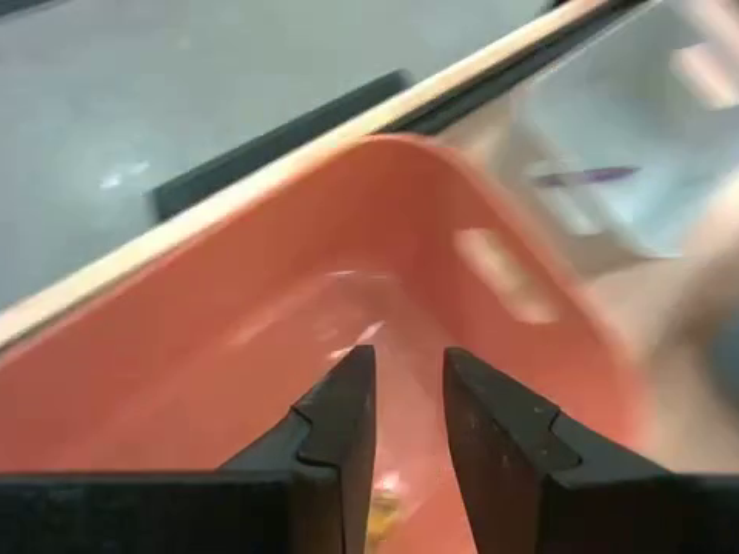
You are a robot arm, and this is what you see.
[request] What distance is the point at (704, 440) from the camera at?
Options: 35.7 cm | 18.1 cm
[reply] 35.7 cm
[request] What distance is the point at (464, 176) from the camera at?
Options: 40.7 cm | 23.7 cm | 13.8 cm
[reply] 23.7 cm
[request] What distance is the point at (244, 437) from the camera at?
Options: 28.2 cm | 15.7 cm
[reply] 28.2 cm
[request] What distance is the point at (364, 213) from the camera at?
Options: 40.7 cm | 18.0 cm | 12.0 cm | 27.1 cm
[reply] 27.1 cm
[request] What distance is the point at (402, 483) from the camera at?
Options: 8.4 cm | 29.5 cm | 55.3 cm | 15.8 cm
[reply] 29.5 cm
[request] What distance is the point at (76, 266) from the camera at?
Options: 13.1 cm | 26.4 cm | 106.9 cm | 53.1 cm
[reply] 106.9 cm
